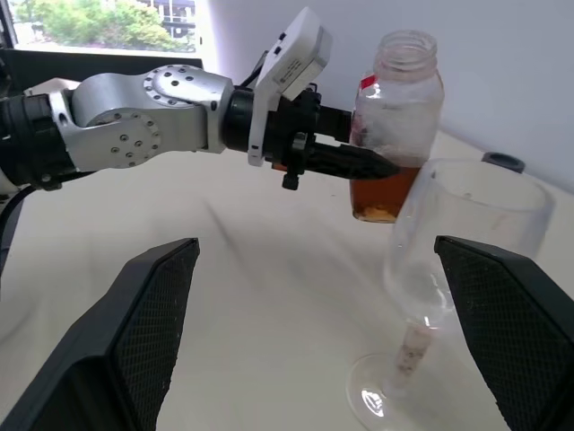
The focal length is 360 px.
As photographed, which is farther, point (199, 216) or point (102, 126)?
point (199, 216)

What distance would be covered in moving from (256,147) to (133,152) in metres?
0.096

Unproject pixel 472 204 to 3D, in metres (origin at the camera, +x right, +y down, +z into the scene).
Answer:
(0.094, -0.006, 0.173)

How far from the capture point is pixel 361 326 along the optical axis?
303mm

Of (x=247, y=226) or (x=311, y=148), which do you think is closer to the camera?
(x=311, y=148)

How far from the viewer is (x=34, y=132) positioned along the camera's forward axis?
0.249m

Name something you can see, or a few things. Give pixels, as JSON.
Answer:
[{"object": "drink", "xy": [381, 192]}]

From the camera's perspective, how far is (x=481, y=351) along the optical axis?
0.081m

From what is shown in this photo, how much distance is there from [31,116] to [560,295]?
0.306m

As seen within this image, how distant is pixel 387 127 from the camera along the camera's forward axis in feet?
0.867

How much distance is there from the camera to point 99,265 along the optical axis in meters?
0.336

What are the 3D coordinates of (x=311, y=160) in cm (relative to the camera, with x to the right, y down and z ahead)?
(2.3, -4.4, 27.8)

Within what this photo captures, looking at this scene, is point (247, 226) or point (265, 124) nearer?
point (265, 124)

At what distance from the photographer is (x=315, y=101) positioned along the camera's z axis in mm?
276

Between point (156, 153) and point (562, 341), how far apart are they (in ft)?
0.915

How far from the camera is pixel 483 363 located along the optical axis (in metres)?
0.080

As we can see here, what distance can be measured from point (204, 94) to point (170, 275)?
0.730 ft

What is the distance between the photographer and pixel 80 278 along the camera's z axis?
0.319m
